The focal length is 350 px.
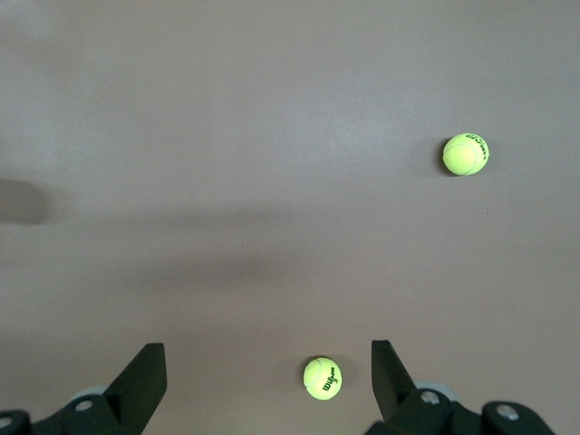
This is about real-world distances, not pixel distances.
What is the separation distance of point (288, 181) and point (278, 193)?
27 mm

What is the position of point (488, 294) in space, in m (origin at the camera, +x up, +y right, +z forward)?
(-0.139, 0.359, 0.636)

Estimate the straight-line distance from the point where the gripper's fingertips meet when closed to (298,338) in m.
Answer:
0.515

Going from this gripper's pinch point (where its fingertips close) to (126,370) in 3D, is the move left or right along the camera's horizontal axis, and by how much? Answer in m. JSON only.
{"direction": "left", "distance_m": 0.049}

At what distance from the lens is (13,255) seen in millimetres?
630

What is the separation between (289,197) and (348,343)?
0.294 m

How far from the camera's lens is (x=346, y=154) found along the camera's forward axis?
23.60 inches

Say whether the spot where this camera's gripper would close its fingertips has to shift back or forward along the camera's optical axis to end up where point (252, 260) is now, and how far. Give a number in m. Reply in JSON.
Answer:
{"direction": "forward", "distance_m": 0.466}

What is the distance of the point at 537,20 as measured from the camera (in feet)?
1.847

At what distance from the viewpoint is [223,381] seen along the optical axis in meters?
0.667

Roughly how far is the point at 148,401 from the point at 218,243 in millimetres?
499

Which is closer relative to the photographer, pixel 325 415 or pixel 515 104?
pixel 515 104

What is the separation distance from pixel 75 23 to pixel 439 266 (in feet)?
2.442

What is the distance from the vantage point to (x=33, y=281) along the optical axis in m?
0.638

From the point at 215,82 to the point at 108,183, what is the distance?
0.256m

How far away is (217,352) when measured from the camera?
2.158 ft

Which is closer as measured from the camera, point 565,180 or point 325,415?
point 565,180

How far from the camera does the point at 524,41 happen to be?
0.568 m

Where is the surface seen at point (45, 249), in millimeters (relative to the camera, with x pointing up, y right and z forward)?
(-56, -446, 628)

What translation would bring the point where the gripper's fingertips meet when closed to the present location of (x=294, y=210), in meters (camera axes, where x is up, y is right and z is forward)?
(0.074, 0.014, 0.451)

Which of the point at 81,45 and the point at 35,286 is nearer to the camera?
the point at 81,45

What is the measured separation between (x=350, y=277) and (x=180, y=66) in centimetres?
46.4

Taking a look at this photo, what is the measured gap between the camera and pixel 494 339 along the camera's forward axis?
0.650 metres

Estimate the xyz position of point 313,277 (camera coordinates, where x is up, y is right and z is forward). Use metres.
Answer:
(-0.106, 0.037, 0.633)

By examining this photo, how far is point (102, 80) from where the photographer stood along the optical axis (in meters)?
0.582
